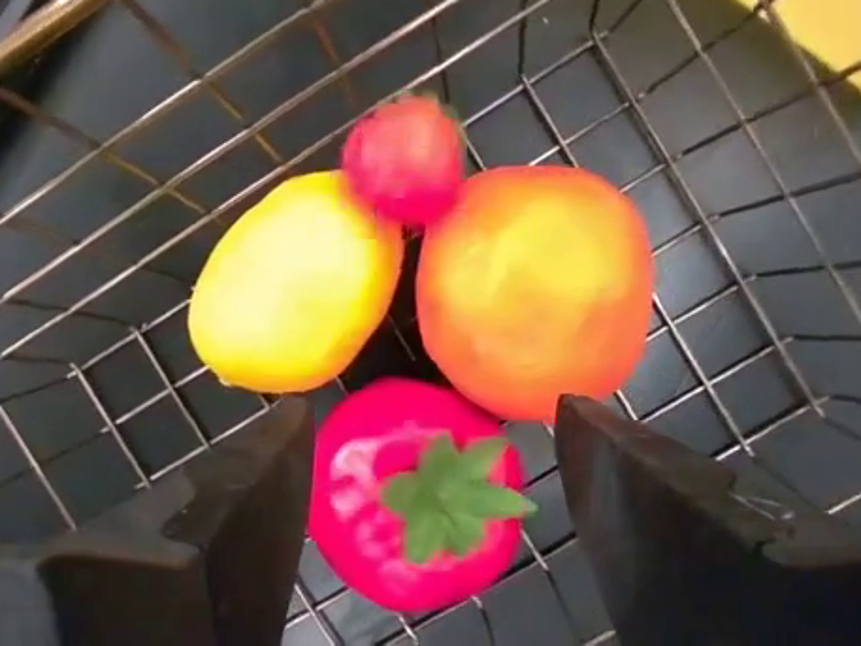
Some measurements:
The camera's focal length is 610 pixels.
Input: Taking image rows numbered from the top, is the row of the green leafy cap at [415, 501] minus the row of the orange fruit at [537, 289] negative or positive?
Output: positive
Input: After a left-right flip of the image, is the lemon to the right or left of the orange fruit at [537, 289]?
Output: right
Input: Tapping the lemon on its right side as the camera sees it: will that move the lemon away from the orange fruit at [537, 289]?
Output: yes
